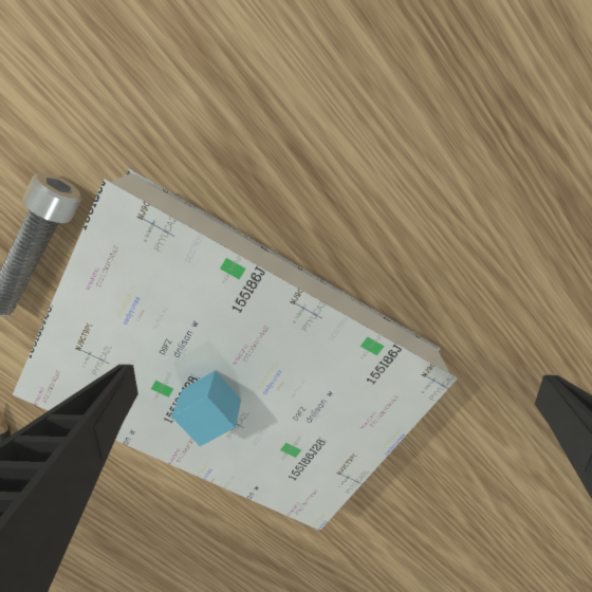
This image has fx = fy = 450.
the bolt located at (35, 234) observed depth: 24 cm
the book located at (241, 326) distance from lens: 24 cm
the surface at (528, 481) distance from lens: 33 cm
3D dist the book located at (241, 326) to the surface at (486, 275): 15 cm
